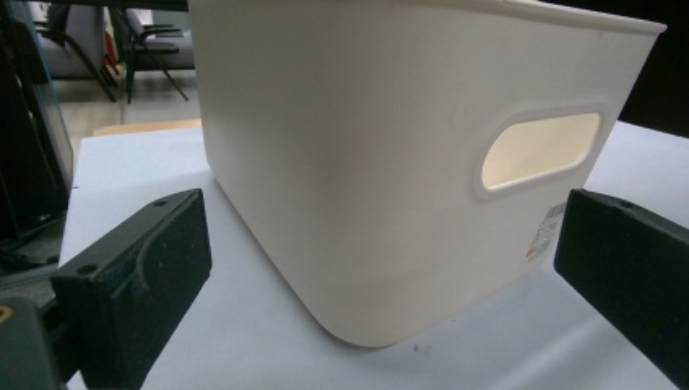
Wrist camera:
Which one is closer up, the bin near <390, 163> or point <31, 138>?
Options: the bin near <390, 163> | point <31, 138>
the bin near <390, 163>

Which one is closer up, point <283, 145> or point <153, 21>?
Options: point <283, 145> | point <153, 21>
point <283, 145>

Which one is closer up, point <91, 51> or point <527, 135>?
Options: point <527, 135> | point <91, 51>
point <527, 135>

